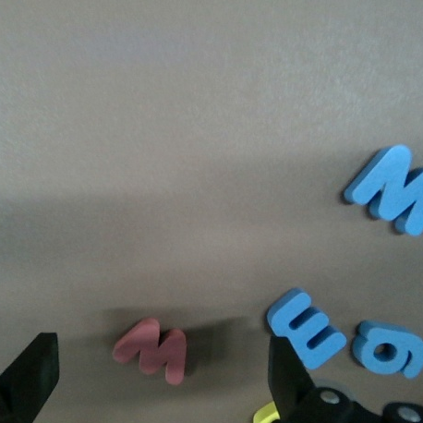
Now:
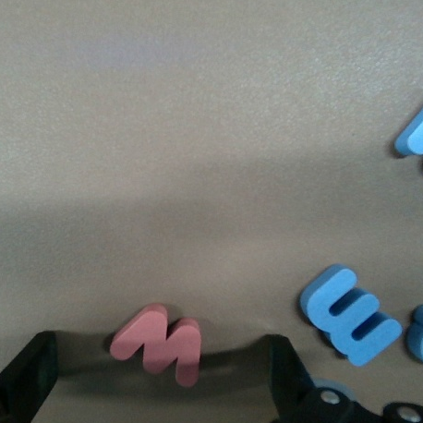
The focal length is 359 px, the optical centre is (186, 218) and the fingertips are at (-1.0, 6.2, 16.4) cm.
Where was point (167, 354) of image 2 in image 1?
[159, 359]
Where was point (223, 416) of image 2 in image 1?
[203, 408]
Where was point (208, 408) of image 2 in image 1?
[191, 401]
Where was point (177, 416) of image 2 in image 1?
[166, 407]
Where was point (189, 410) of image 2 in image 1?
[176, 403]
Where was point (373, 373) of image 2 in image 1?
[324, 375]
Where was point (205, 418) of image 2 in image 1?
[188, 409]
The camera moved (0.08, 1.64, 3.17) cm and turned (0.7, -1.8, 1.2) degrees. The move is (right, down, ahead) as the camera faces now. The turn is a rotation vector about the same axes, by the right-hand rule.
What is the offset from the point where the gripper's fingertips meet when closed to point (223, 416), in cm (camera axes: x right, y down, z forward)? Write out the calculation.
In image 1: (203, 408)
Lens distortion: small
Without the rotation = (203, 408) rotated by (-0.7, 1.8, -1.2) degrees = (219, 414)
Shift in x = 219 − 223 = -4 px, too small to triangulate
Estimated depth ≈ 14.8 cm
Right of the camera = (x − centre x) × depth ÷ focal length = (223 − 186) × 14.8 ÷ 359 = 1.5 cm
Down from the camera = (y − centre y) × depth ÷ focal length = (416 − 218) × 14.8 ÷ 359 = 8.2 cm
From the fingertips = (right, down, depth) − fingertips = (1.5, 8.2, 14.8) − (-1.0, 6.2, 16.4) = (2.5, 2.0, -1.6) cm
Between the fingers? no
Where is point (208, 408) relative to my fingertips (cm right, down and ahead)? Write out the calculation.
In image 1: (191, 401)
Lens distortion: small
Without the rotation = (191, 401) rotated by (-0.7, 1.8, -1.2) degrees = (206, 407)
Shift in x = 206 − 208 = -2 px, too small to triangulate
Estimated depth ≈ 14.7 cm
Right of the camera = (x − centre x) × depth ÷ focal length = (208 − 186) × 14.7 ÷ 359 = 0.9 cm
Down from the camera = (y − centre y) × depth ÷ focal length = (408 − 218) × 14.7 ÷ 359 = 7.8 cm
From the fingertips = (right, down, depth) − fingertips = (0.9, 7.8, 14.7) − (-1.0, 6.2, 16.4) = (1.9, 1.6, -1.7) cm
Between the fingers? maybe
